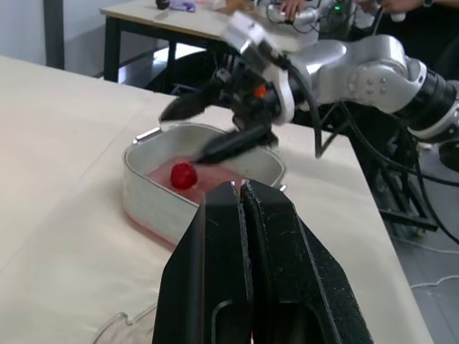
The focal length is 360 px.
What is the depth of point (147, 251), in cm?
35.5
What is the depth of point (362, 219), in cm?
46.8
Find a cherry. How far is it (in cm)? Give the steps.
Pixel: (183, 174)
Edge pixels: (184, 162), (184, 188)
Size in the image = 188 − 162 = 26 px
Real size ≈ 2.9 cm
Depth = focal length × real size / size in the image = 360 × 2.9 / 26 = 40.2 cm
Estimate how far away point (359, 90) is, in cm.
34.8
